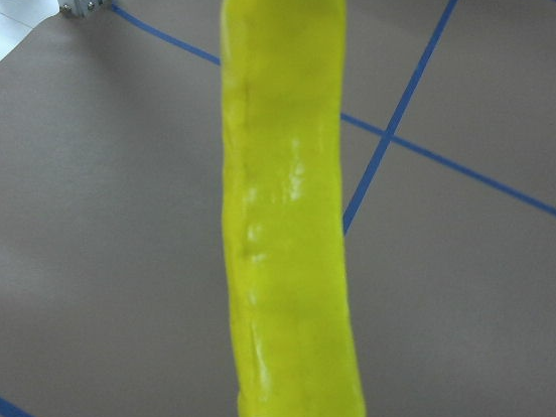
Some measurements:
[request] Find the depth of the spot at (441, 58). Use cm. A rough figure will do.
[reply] 58 cm.
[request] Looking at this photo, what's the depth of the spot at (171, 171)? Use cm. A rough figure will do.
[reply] 45 cm.
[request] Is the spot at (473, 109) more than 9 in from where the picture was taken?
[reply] Yes.
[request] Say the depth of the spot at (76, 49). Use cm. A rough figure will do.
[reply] 52 cm.
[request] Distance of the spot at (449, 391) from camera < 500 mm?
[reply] Yes.
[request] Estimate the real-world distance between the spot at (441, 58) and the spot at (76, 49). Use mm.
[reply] 429 mm.
